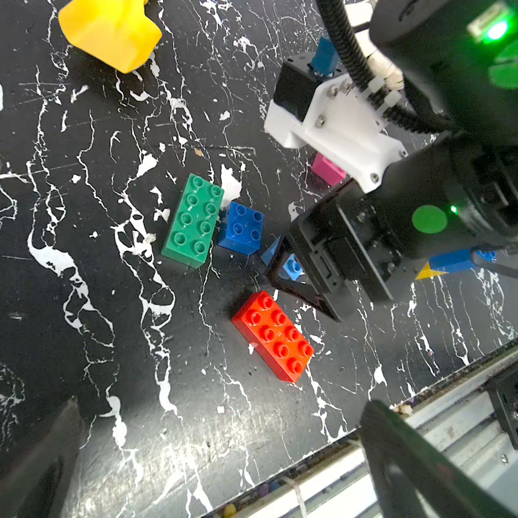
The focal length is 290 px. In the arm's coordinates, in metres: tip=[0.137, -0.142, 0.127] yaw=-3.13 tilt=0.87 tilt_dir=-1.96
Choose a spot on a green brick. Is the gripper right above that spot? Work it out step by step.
Green brick: at (187, 243)
Where the gripper would land: (150, 385)
Offset right in the picture ≈ 0.016 m
Offset up in the picture ≈ 0.092 m
Picture right, in the arm's axes = (cos(yaw), sin(yaw)) = (cos(-3.13), sin(-3.13)) = (-1.000, -0.012)
Picture up, in the arm's axes = (-sin(yaw), cos(yaw)) = (0.012, -1.000)
Move = offset right · picture right + offset up · picture up = 0.016 · (-1.000, -0.012) + 0.092 · (0.012, -1.000) = (-0.015, -0.092) m
Goal = tip + move = (0.137, -0.142) + (-0.015, -0.092) = (0.122, -0.234) m
Length of the move = √((-0.015)² + (-0.092)²) = 0.093 m
Lined up (within 0.02 m)? 0.093 ≥ 0.02, so no
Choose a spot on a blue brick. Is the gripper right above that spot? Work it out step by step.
Blue brick: at (242, 223)
Where the gripper would land: (150, 385)
Offset right in the picture ≈ 0.061 m
Offset up in the picture ≈ 0.114 m
Picture right, in the arm's axes = (cos(yaw), sin(yaw)) = (cos(-3.13), sin(-3.13)) = (-1.000, -0.012)
Picture up, in the arm's axes = (-sin(yaw), cos(yaw)) = (0.012, -1.000)
Move = offset right · picture right + offset up · picture up = 0.061 · (-1.000, -0.012) + 0.114 · (0.012, -1.000) = (-0.060, -0.115) m
Goal = tip + move = (0.137, -0.142) + (-0.060, -0.115) = (0.077, -0.257) m
Length of the move = √((-0.060)² + (-0.115)²) = 0.130 m
Lined up (within 0.02 m)? 0.130 ≥ 0.02, so no
